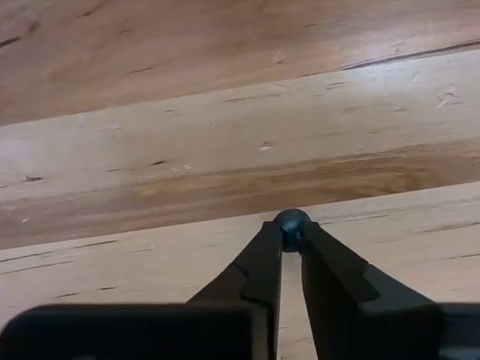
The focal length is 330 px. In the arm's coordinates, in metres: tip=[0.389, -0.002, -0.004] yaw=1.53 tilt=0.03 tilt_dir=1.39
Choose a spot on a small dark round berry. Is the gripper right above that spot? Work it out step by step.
Small dark round berry: at (292, 225)
Where the gripper would land: (293, 226)
Error right in the image ≈ -0.001 m
Error up in the image ≈ 0.004 m
Image right, in the arm's axes = (cos(yaw), sin(yaw)) = (cos(1.53), sin(1.53)) = (0.041, 0.999)
Image up, in the arm's axes = (-sin(yaw), cos(yaw)) = (-0.999, 0.041)
Move = error right * image right + error up * image up = -0.001 * (0.041, 0.999) + 0.004 * (-0.999, 0.041) = (-0.004, -0.001) m
New position = tip + move = (0.389, -0.002) + (-0.004, -0.001) = (0.385, -0.003) m
Length of the move = sqrt((-0.004)^2 + (-0.001)^2) = 0.004 m
Lined up (within 0.02 m)? 0.004 < 0.02, so yes
